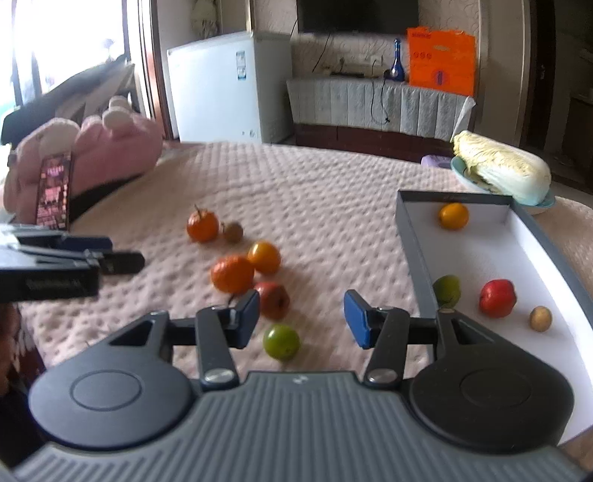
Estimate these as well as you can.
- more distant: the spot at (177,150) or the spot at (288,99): The spot at (288,99)
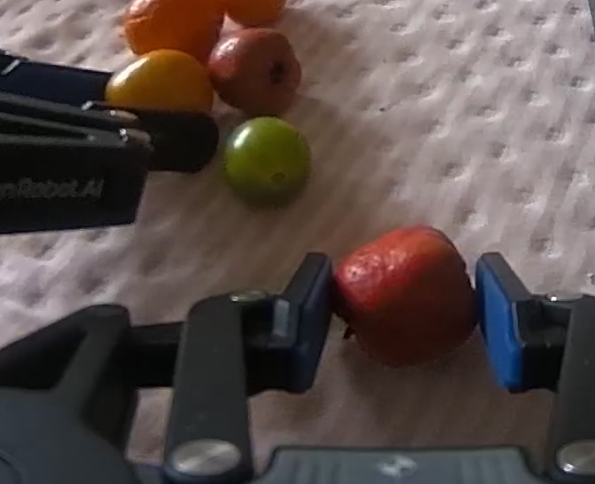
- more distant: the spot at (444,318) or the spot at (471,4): The spot at (471,4)
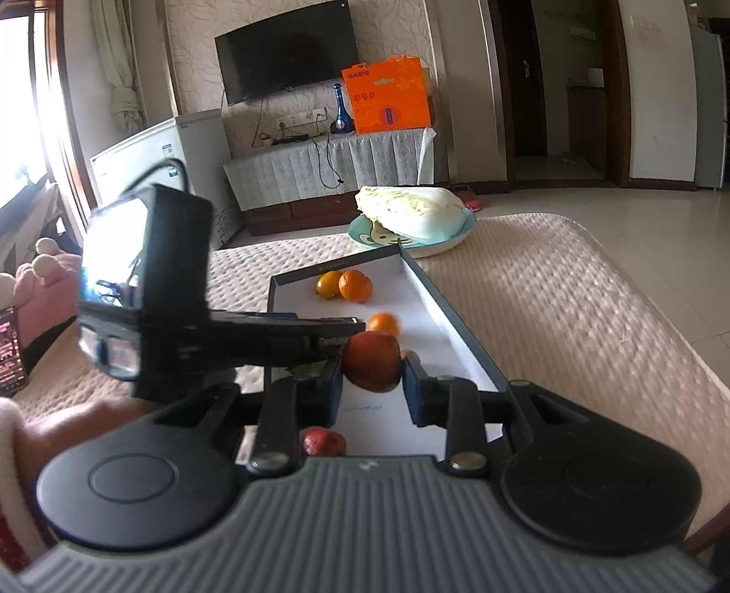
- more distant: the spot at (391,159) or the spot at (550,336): The spot at (391,159)
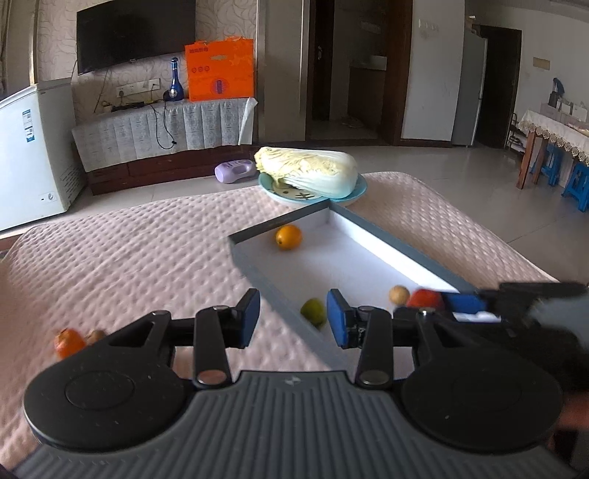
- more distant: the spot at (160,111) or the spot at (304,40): The spot at (304,40)
